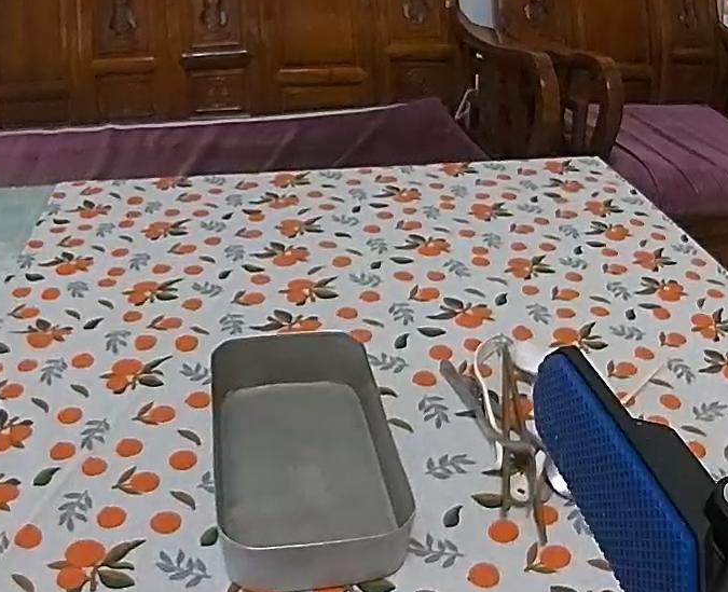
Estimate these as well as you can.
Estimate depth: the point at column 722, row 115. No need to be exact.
Around 1549 mm.
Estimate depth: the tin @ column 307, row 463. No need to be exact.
Around 498 mm.
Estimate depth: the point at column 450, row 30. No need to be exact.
Around 1520 mm.
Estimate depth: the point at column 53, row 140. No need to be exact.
Around 1352 mm.
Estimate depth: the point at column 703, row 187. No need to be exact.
Around 1157 mm.
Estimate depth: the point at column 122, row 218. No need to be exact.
Around 816 mm.
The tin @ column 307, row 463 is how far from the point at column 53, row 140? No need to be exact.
Around 1176 mm.
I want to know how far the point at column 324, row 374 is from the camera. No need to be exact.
Around 573 mm.
